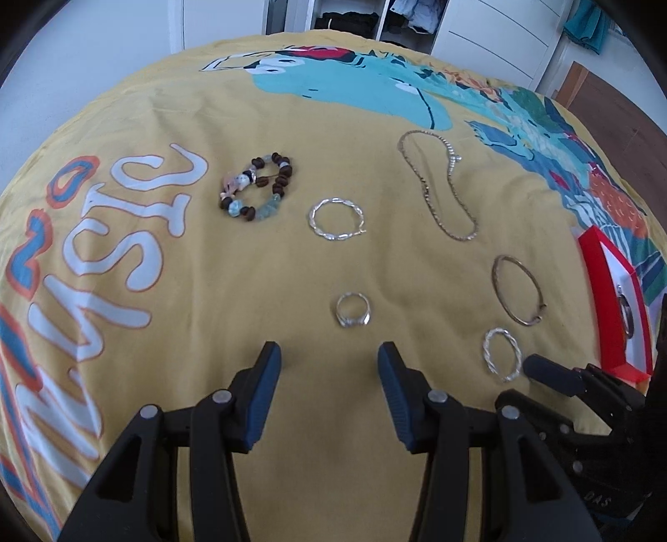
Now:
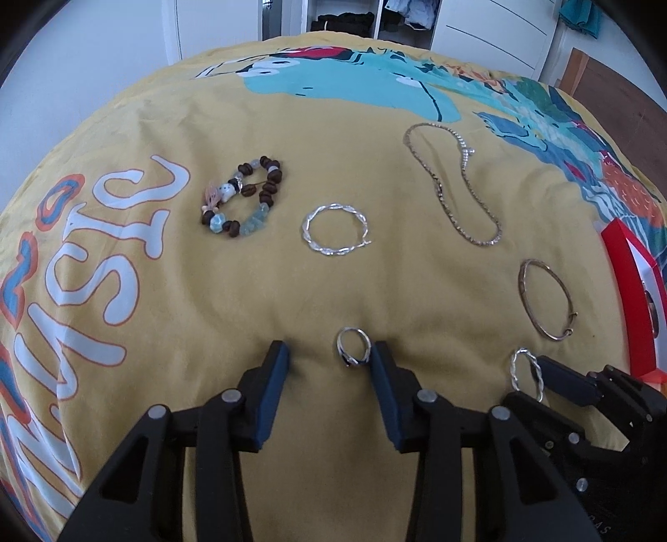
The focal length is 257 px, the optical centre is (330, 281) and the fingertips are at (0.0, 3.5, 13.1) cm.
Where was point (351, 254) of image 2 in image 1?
[349, 240]
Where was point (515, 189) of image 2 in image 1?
[497, 194]
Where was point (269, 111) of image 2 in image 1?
[279, 111]
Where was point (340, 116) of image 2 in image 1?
[343, 120]
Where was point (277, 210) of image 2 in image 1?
[287, 200]
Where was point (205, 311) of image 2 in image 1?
[224, 283]
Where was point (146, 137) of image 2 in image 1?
[163, 126]
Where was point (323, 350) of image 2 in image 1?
[325, 315]
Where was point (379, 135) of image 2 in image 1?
[376, 139]
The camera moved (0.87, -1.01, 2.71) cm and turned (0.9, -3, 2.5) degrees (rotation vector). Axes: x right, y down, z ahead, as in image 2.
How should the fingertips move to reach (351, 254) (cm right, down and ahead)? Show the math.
Same point in image 1: (349, 240)
Lens distortion: small
Without the rotation = (349, 240) rotated by (-0.9, 3, -2.5) degrees = (361, 243)
Disparity in y = 243 − 254 = -11 px
Pixels from centre = 243 − 281 = -38 px
Depth = (focal length × move down − pixels from centre × move ahead) / disparity = (257 × (-1.01) − (-38) × 2.71) / (-11) = (-259.57 − (-102.98)) / (-11) = -156.59 / (-11) = 14.2 cm
Right of the camera = (x − centre x) × depth / focal length = (351 − 330) × 14.2 / 257 = 1.2 cm
Down from the camera = (y − centre y) × depth / focal length = (254 − 281) × 14.2 / 257 = -1.5 cm
Offset = (right, down, depth) − fingertips = (1.2, -1.5, 14.2) − (0.0, 3.5, 13.1) = (1.2, -5.0, 1.1) cm
Would the fingertips close on that exact spot? no
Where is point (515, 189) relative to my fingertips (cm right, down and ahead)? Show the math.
Same point in image 1: (497, 194)
Lens distortion: too large to triangulate
Depth by eye ≈ 19.0 cm
Right of the camera ≈ 18.1 cm
Down from the camera ≈ -8.9 cm
Offset = (right, down, depth) − fingertips = (18.1, -8.9, 19.0) − (0.0, 3.5, 13.1) = (18.1, -12.4, 5.9) cm
Would the fingertips close on that exact spot? no
